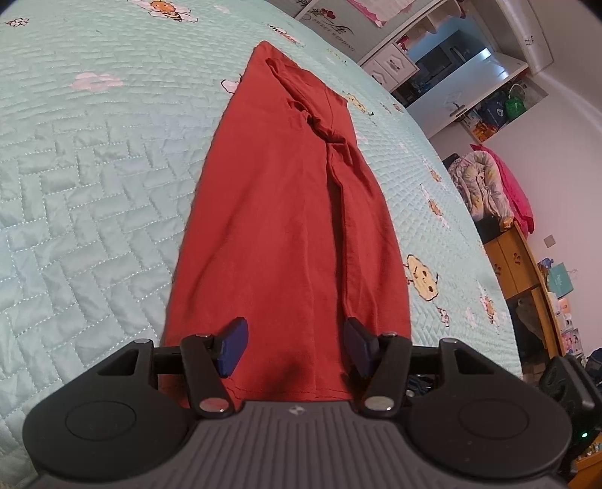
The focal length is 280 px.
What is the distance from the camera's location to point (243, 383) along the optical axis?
5.97 inches

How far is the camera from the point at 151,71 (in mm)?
227

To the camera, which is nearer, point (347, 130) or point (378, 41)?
point (347, 130)

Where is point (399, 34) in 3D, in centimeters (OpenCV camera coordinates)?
(87.8, -188.7, 170.9)

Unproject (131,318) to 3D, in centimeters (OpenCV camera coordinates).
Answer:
(-8.8, 3.3, 12.9)

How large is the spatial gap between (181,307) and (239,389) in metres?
0.058

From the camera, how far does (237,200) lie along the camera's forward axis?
22.0 cm

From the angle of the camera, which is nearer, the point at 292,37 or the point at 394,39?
the point at 292,37

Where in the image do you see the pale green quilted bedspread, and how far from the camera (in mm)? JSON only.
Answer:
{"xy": [94, 158], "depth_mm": 149}

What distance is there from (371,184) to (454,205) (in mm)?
756

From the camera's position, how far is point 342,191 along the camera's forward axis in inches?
12.93

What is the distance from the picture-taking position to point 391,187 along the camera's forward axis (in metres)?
0.515

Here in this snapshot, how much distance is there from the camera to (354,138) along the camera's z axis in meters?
0.488

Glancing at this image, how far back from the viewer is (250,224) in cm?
21.5

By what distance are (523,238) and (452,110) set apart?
170.7 centimetres

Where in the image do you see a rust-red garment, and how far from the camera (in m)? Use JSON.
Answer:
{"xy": [285, 210], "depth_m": 0.251}

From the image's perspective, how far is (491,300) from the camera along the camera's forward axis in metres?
0.722

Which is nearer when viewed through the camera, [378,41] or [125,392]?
[125,392]

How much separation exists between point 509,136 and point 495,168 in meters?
1.016
